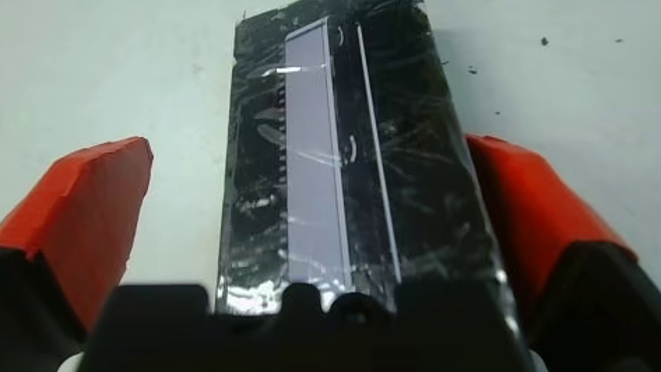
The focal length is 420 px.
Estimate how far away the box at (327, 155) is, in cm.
9.5
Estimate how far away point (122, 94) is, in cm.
16.5
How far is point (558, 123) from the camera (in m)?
0.111
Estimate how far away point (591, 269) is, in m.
0.071
